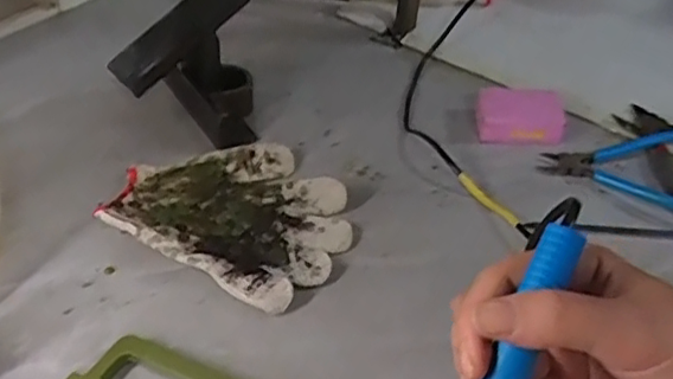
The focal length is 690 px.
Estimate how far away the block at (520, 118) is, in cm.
65.5
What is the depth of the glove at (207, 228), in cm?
55.7
